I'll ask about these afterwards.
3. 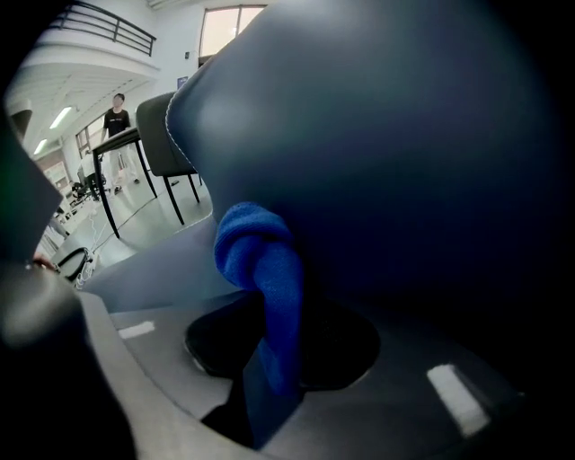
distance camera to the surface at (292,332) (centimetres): 7.8
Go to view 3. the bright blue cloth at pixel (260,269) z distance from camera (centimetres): 8.6
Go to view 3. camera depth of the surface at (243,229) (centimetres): 8.8
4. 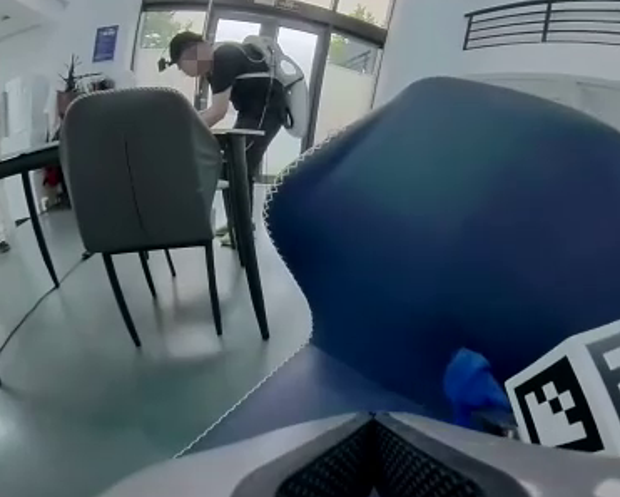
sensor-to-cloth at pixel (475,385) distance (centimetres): 18.3
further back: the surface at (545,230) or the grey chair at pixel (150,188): grey chair at pixel (150,188)
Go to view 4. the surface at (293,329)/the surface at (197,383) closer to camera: surface at (197,383)
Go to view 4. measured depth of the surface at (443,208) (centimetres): 22.4
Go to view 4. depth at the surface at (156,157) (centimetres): 58.2
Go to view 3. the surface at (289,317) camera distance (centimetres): 7.8
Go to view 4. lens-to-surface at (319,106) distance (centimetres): 356.5
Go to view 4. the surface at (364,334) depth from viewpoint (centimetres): 28.9
